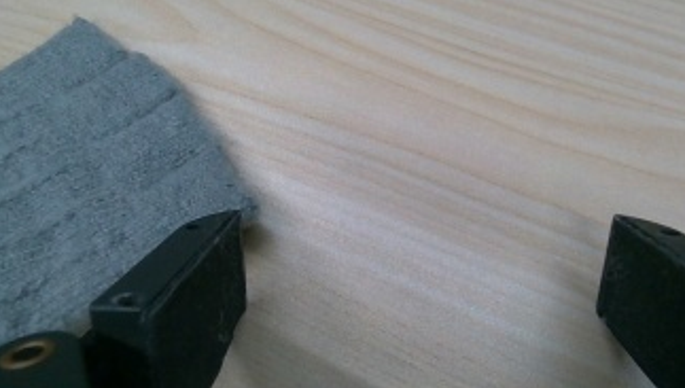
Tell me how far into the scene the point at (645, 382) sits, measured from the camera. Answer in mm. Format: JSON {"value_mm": 92}
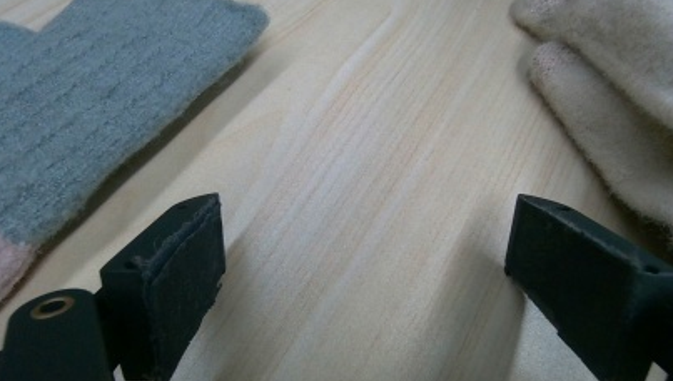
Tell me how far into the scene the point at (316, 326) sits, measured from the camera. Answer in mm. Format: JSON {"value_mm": 95}
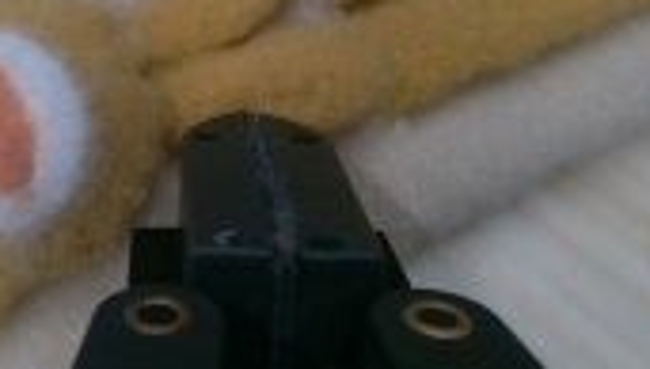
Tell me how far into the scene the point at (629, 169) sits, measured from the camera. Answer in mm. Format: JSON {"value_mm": 125}
